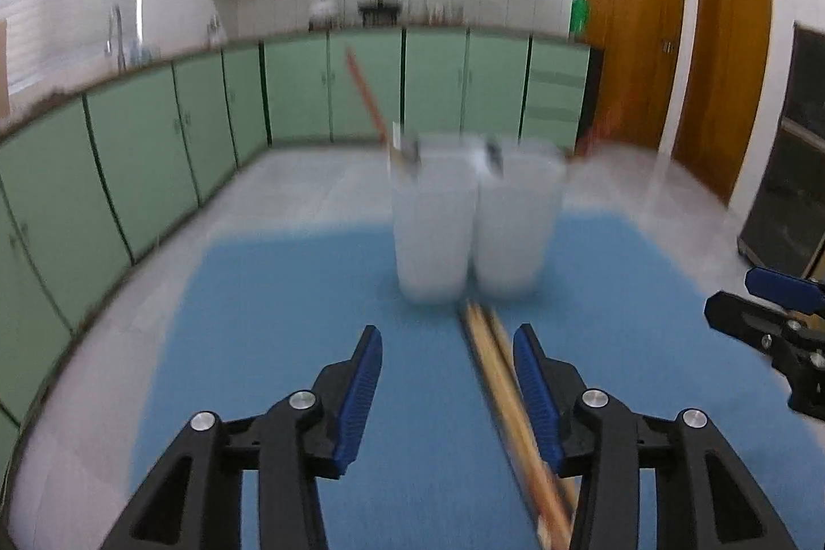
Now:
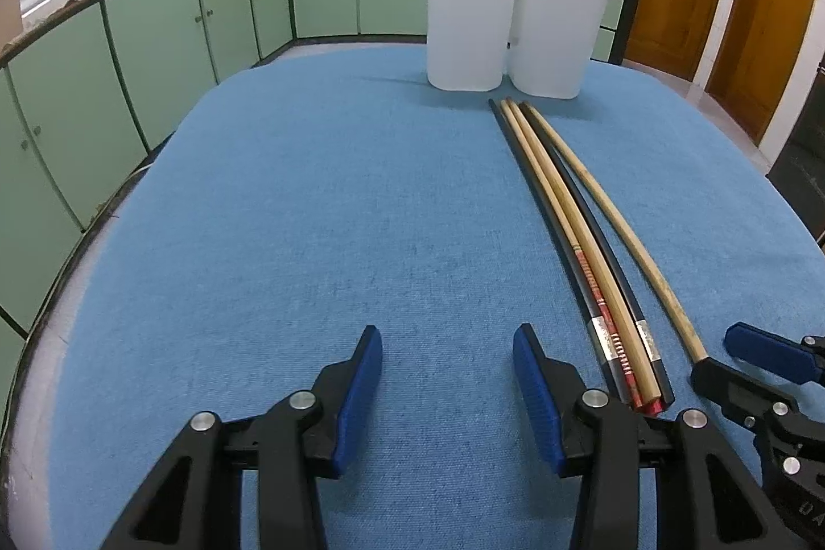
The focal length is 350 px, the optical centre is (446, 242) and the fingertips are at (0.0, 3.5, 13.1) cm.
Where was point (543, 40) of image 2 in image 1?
[502, 240]
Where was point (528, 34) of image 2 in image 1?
[488, 236]
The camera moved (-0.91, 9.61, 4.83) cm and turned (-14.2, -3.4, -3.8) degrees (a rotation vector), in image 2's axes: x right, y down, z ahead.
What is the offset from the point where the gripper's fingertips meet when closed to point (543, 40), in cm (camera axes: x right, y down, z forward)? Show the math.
In image 1: (502, 240)
Lens distortion: too large to triangulate
Depth by eye ≈ 24.4 cm
Right of the camera ≈ 7.9 cm
Down from the camera ≈ -16.6 cm
From the fingertips = (right, down, depth) - fingertips = (7.9, -16.6, 24.4) - (0.0, 3.5, 13.1) = (7.9, -20.1, 11.3) cm
Would closing now pinch that exact spot? no
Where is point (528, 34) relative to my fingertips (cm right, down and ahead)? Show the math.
In image 1: (488, 236)
Lens distortion: too large to triangulate
Depth by eye ≈ 24.4 cm
Right of the camera ≈ 6.7 cm
Down from the camera ≈ -17.0 cm
From the fingertips = (right, down, depth) - fingertips = (6.7, -17.0, 24.4) - (0.0, 3.5, 13.1) = (6.7, -20.5, 11.3) cm
Would closing now pinch that exact spot? no
